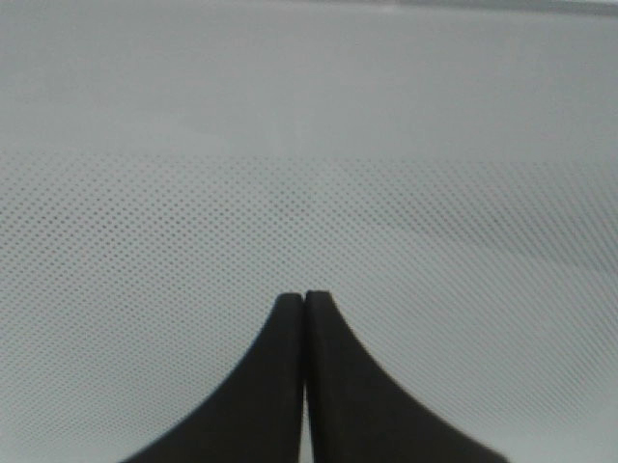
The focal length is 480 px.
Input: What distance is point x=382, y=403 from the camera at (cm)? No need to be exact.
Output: 7 cm.
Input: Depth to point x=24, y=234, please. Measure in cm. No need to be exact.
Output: 27 cm.
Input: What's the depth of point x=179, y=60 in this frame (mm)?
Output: 258 mm.
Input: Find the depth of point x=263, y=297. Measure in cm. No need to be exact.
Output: 29 cm.
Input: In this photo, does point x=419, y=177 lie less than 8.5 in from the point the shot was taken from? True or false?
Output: False.
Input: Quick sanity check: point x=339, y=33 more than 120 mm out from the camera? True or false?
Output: True.
